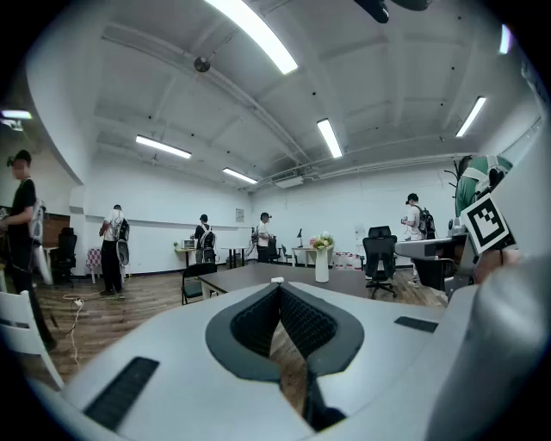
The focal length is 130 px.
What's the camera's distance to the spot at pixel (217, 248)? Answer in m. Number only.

4.08

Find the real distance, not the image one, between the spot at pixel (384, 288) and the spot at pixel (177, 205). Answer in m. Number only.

4.97

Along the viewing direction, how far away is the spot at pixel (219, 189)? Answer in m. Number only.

4.31

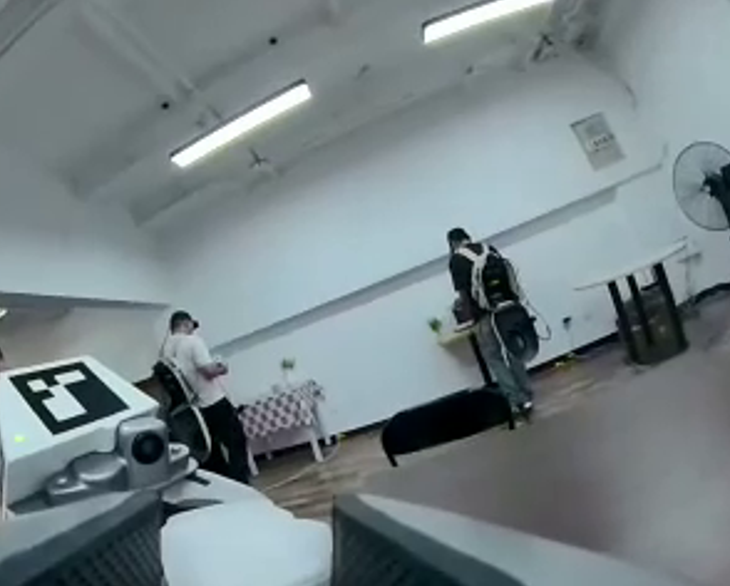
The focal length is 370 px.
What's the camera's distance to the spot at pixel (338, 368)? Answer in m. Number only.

3.80

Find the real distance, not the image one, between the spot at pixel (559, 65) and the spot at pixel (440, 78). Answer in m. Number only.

1.37

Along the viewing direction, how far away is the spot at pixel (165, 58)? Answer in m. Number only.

1.97

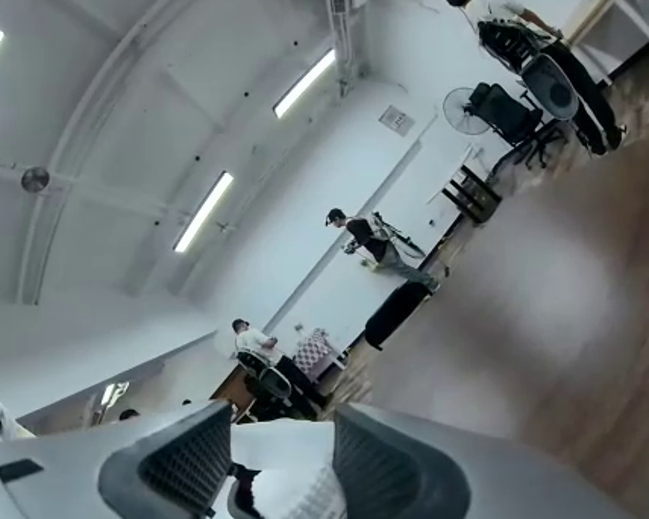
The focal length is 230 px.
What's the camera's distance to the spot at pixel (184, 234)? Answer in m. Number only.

2.40

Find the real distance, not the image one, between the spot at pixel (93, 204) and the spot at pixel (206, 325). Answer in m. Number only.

2.65

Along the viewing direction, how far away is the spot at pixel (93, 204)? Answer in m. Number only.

1.60

